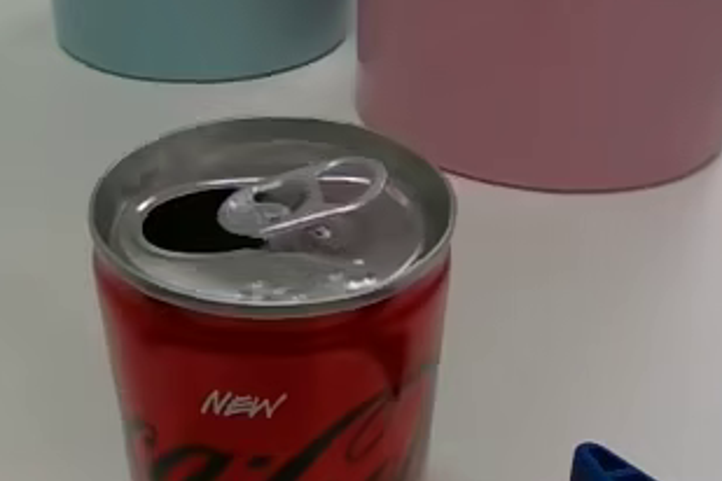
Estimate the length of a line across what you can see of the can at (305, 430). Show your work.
Physical size ≈ 4.6 cm
Edges: (125, 430), (428, 430)
Apparent size = 428 - 125 = 303 px
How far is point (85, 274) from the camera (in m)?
0.29
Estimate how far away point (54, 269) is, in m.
0.30
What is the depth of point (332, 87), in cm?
40.8
